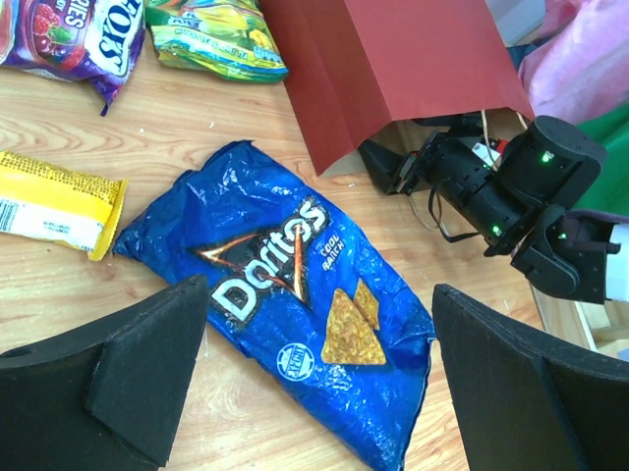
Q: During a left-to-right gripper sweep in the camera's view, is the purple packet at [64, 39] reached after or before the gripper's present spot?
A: before
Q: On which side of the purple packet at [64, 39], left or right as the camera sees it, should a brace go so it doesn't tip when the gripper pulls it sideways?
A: right
